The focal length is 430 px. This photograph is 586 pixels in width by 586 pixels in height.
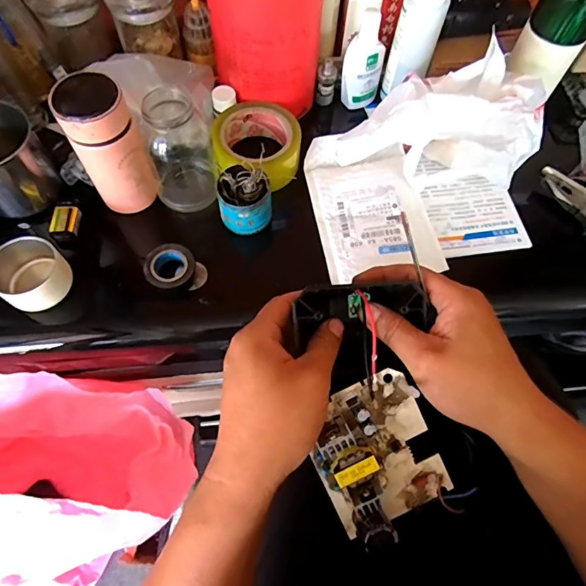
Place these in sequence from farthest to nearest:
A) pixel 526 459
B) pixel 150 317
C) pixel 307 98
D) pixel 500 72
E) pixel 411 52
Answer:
1. pixel 150 317
2. pixel 307 98
3. pixel 411 52
4. pixel 500 72
5. pixel 526 459

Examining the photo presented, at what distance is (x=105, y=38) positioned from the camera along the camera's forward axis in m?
0.52

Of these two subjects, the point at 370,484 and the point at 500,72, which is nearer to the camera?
the point at 370,484

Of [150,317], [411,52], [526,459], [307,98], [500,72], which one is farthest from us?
[150,317]

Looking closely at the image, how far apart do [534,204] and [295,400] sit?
0.44m

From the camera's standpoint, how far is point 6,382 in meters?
0.46

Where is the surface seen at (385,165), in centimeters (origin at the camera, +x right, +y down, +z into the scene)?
(11.1, -15.2, 51.4)

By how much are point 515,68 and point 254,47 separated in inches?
12.14

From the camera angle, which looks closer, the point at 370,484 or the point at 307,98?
the point at 370,484

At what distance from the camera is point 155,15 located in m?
0.50

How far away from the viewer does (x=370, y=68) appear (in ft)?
1.74

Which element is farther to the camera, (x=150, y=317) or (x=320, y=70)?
(x=150, y=317)

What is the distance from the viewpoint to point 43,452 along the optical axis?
0.79 metres

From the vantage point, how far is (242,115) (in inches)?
20.75

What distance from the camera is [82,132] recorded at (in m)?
0.39

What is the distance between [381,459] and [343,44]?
51.9 cm

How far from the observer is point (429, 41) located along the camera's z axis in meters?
0.50

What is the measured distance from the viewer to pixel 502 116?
1.329ft

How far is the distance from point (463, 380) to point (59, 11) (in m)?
0.57

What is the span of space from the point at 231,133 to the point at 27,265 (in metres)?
0.27

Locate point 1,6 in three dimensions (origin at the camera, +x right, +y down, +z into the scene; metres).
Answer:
(-0.303, -0.298, 0.450)

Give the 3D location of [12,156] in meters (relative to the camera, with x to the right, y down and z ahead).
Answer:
(-0.286, -0.139, 0.442)

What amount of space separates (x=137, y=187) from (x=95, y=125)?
3.44 inches
